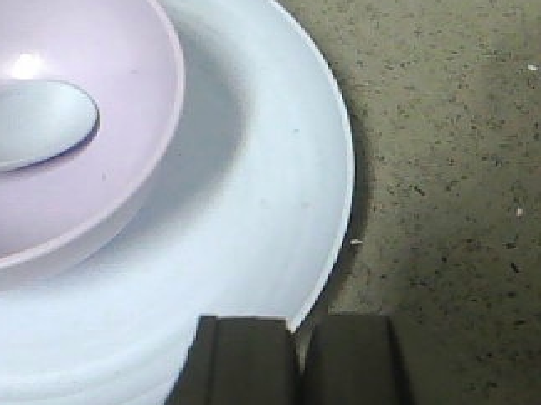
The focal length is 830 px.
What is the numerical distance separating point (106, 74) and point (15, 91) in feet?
0.11

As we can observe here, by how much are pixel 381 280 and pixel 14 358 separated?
12.5 cm

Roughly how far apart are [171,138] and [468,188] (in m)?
0.13

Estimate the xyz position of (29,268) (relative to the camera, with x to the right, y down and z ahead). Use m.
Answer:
(-0.066, 0.018, 0.233)

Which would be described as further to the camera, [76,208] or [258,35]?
[258,35]

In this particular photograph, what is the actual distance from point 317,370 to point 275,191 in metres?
0.20

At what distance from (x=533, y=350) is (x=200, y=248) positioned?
0.395 ft

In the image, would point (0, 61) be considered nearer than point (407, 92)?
Yes

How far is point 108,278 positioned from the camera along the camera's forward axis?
0.937ft

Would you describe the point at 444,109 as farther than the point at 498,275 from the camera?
Yes

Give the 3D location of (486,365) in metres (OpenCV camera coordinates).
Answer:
(0.073, 0.055, 0.284)

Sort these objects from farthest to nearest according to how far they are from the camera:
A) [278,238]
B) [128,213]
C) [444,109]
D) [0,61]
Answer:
[444,109] > [0,61] > [278,238] > [128,213]

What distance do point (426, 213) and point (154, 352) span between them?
0.374ft

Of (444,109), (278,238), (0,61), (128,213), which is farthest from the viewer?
(444,109)

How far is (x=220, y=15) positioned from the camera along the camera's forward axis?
33.3 centimetres

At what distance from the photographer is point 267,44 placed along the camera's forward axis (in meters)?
0.33

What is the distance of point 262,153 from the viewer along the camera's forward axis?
1.016 ft

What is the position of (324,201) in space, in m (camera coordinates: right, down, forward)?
(0.019, 0.000, 0.286)

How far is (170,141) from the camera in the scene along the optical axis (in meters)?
0.25

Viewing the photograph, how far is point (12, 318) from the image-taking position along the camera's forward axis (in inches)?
10.88

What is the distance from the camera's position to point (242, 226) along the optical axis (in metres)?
0.29

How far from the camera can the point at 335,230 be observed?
274 millimetres

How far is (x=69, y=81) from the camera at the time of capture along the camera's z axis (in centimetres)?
31.5
